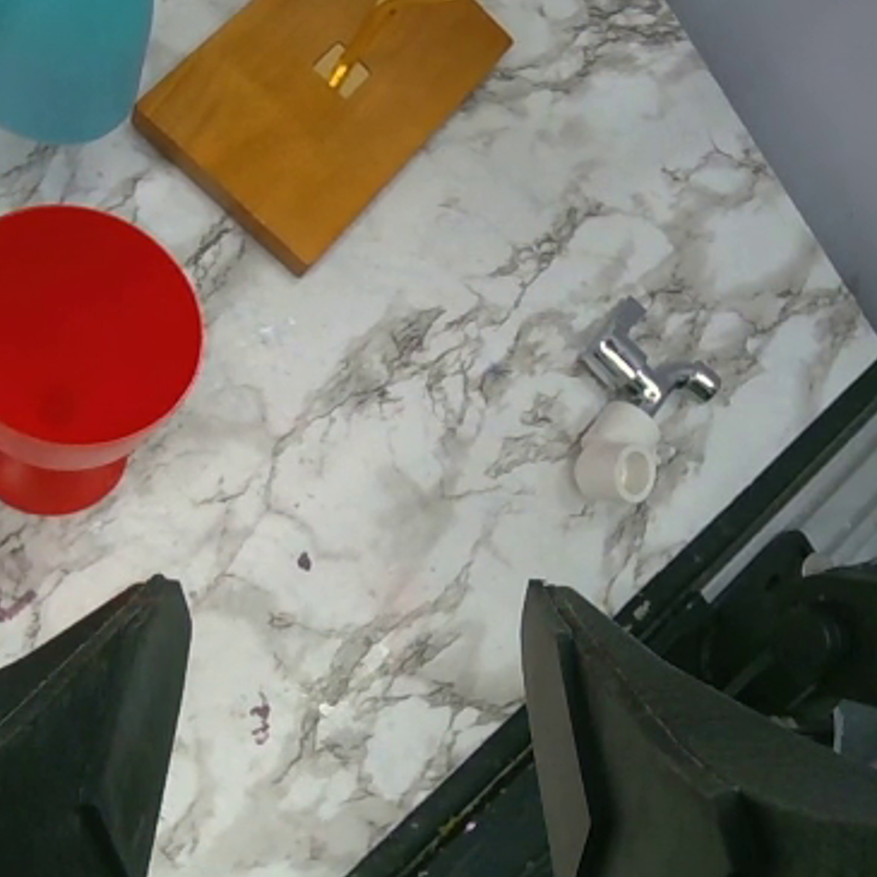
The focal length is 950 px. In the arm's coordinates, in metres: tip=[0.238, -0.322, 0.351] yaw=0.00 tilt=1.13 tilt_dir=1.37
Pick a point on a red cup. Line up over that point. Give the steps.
Red cup: at (70, 344)
Spot straight below the gripper: (113, 663)
Gap right in the image: about -0.038 m
Gap up in the image: about 0.101 m
Image right, in the arm's axes = (cos(yaw), sin(yaw)) = (cos(0.00), sin(0.00)) = (1.000, 0.000)
Image up, in the arm's axes = (-sin(yaw), cos(yaw)) = (0.000, 1.000)
Move = gap right * image right + gap up * image up = -0.038 * (1.000, 0.000) + 0.101 * (0.000, 1.000) = (-0.038, 0.101) m
Goal = tip + move = (0.238, -0.322) + (-0.038, 0.101) = (0.200, -0.221) m
Length of the move = sqrt((-0.038)^2 + 0.101^2) = 0.108 m
Lined up before moving (within 0.02 m)? 0.108 >= 0.02, so no
